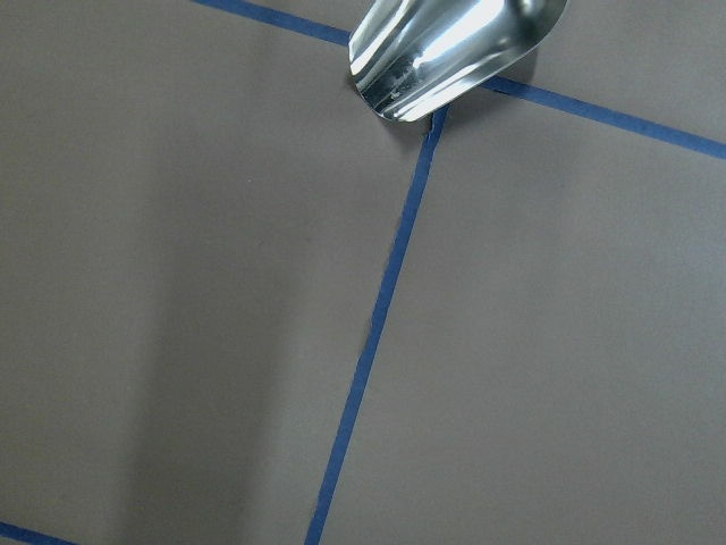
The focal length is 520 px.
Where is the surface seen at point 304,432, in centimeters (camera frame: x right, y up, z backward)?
(-4.3, -11.5, -37.4)

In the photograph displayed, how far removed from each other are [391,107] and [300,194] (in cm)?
8.6

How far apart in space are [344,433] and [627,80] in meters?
0.316

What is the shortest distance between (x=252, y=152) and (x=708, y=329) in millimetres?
344

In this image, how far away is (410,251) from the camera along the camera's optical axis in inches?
14.47

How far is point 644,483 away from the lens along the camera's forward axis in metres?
0.377

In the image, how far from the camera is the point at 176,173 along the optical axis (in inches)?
14.31

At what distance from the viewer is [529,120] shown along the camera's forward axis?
1.188 feet

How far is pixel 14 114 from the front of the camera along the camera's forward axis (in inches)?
14.20

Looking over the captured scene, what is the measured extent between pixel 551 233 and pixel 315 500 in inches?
9.96

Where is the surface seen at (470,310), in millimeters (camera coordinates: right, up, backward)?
(75, -28, -370)

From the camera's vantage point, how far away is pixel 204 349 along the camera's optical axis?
14.60 inches

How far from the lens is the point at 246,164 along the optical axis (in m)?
0.363

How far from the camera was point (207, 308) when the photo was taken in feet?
1.211

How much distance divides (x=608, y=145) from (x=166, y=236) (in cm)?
31.4

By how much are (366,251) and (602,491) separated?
24.2 cm

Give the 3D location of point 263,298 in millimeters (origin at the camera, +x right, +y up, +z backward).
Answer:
(-71, -19, -369)

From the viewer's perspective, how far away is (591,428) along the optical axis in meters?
0.375
